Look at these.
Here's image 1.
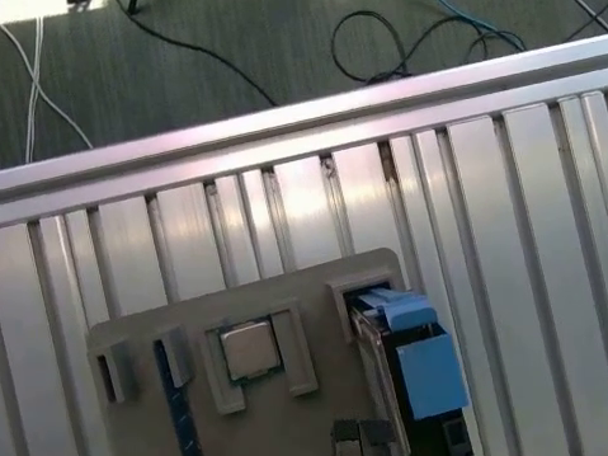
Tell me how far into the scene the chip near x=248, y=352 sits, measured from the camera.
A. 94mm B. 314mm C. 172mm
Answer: B
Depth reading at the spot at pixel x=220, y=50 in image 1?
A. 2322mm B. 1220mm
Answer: B
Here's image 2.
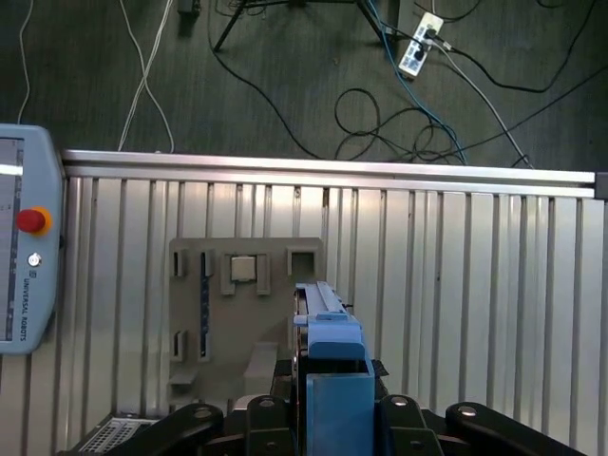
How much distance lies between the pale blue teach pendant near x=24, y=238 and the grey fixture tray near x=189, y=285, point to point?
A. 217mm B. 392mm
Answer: A
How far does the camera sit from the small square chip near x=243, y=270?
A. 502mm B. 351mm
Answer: A
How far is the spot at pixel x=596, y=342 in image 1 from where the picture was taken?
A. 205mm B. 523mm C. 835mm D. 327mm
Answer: D
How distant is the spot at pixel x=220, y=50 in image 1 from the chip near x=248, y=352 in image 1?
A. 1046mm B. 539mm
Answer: A
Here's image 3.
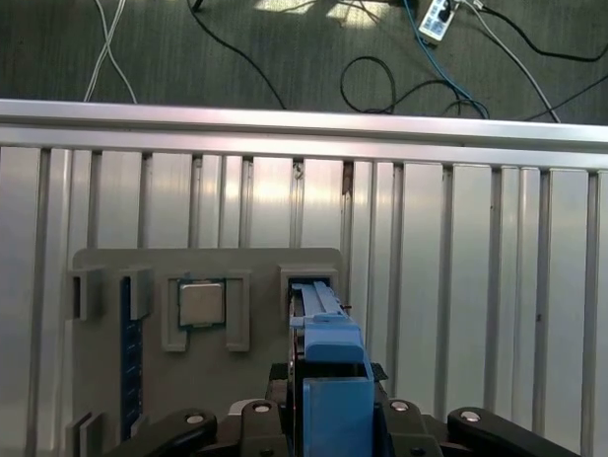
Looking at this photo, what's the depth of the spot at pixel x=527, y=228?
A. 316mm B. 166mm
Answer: A
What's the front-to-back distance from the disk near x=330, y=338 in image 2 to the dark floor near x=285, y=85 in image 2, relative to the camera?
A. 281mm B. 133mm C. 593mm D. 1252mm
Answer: D
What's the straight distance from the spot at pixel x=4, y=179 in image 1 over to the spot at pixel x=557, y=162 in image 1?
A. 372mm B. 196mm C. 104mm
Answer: A
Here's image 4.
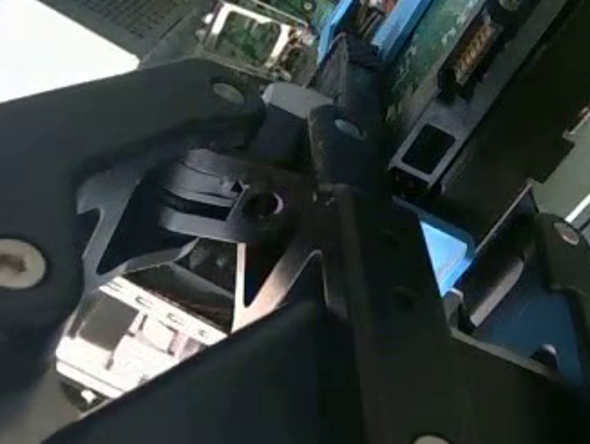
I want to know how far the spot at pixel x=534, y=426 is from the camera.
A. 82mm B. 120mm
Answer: A
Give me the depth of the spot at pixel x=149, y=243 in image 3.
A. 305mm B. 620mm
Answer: A
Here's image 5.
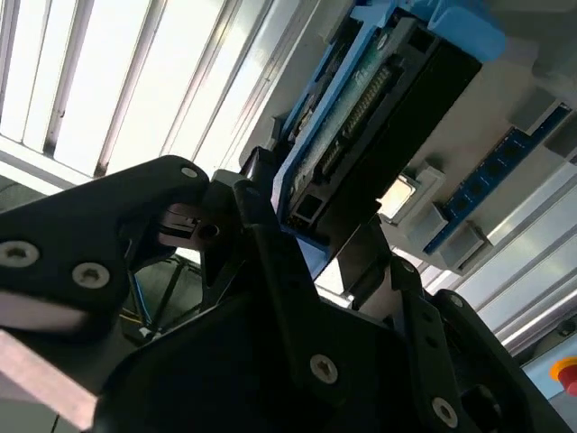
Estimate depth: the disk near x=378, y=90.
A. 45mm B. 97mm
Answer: B
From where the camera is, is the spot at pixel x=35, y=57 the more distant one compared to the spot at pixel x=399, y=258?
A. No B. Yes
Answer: B
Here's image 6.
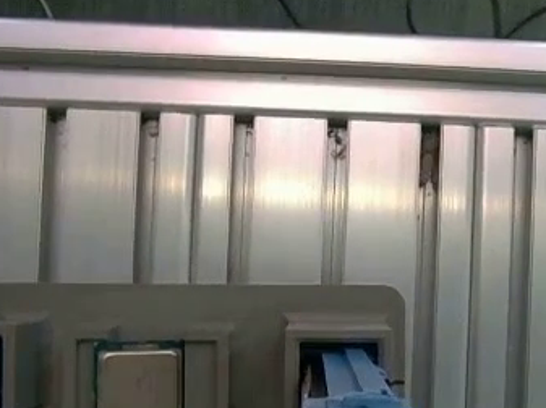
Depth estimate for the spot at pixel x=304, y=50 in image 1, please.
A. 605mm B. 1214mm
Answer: B
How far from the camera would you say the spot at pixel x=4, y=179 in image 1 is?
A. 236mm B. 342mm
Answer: B
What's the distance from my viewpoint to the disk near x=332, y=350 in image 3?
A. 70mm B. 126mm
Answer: B
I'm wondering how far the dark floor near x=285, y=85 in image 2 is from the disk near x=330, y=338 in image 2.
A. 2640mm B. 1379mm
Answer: B
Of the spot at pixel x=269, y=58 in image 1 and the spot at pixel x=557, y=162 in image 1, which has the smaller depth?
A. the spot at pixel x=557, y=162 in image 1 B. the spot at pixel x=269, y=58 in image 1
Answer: A
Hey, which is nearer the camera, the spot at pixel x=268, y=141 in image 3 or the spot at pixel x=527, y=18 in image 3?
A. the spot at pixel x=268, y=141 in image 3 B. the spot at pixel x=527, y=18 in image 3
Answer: A
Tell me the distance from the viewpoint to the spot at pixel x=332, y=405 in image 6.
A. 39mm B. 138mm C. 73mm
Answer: B
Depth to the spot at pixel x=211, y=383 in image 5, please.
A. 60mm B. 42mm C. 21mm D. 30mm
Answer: A
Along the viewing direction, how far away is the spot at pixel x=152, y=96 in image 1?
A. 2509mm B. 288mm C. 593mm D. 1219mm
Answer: D
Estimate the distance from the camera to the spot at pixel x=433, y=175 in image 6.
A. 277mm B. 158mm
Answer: A
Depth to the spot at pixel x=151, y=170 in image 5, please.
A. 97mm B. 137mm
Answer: A
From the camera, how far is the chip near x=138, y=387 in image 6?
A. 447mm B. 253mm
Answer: B
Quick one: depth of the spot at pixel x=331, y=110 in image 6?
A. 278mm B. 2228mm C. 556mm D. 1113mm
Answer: A
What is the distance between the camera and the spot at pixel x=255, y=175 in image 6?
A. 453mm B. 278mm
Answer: B
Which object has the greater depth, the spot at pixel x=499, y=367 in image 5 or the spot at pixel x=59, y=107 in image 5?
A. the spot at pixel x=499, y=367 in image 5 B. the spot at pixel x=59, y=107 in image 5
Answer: B
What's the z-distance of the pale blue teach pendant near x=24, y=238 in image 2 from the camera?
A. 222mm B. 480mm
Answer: B
